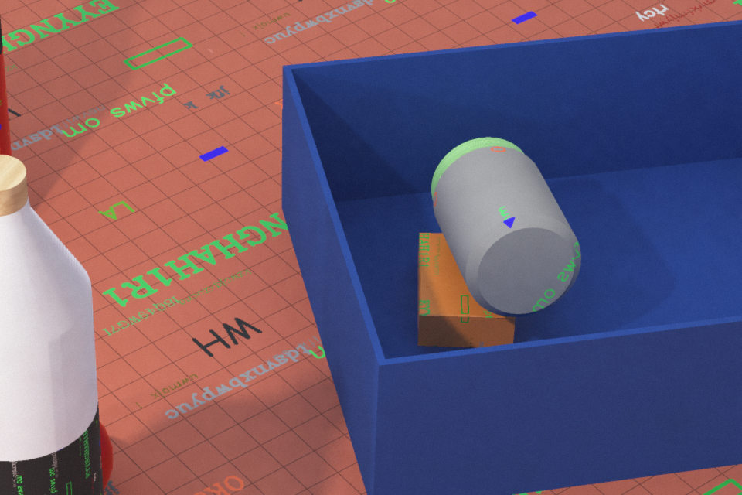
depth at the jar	150 cm.
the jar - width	7 cm.
